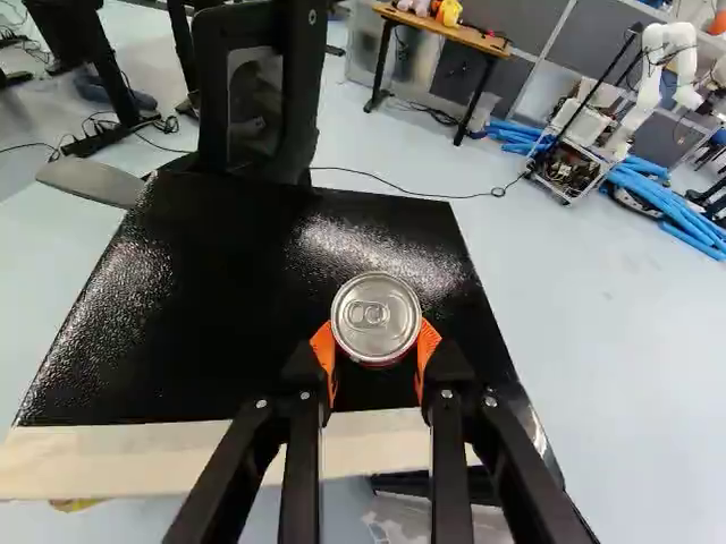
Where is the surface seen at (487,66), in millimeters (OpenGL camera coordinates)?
(895, 1715, -2122)

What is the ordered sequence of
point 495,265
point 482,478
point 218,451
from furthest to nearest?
1. point 495,265
2. point 482,478
3. point 218,451

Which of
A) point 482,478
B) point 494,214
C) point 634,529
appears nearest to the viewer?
point 482,478

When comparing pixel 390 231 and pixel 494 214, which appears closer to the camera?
pixel 390 231

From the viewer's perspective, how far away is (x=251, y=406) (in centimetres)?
12.0

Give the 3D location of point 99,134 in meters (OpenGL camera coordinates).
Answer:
(-1.544, 0.837, -1.478)

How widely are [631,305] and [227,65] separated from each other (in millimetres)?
2306

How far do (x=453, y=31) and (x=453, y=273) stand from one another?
248.1 cm

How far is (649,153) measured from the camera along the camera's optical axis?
2554 millimetres

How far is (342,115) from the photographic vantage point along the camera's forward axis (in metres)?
2.360

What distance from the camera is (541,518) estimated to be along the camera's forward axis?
3.14 inches

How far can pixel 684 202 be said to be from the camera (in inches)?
95.39

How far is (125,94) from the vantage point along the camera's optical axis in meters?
1.475

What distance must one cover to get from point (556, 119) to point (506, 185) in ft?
1.771

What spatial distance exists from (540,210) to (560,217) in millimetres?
173

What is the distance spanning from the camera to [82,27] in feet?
3.706

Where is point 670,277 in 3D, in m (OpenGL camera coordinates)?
(2.218, 0.044, -1.978)

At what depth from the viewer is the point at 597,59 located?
2.110 metres

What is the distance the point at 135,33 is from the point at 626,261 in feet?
15.686

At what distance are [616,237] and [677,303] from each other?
61.5 centimetres

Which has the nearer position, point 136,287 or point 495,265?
point 136,287

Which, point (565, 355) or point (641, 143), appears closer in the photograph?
point (565, 355)

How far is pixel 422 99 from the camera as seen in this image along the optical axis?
2.638 m
